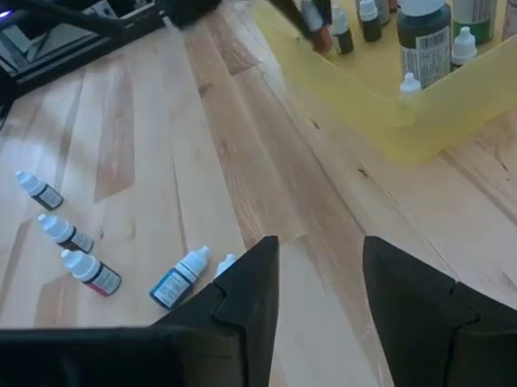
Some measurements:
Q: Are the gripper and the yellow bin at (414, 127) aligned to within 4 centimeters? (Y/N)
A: N.
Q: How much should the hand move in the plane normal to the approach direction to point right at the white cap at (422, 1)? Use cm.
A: 7.7 centimeters to the right and 8.6 centimeters up.
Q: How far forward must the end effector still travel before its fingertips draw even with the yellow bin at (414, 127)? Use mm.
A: About 135 millimeters.
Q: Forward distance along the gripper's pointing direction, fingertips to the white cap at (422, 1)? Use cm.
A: About 17.0 centimeters.
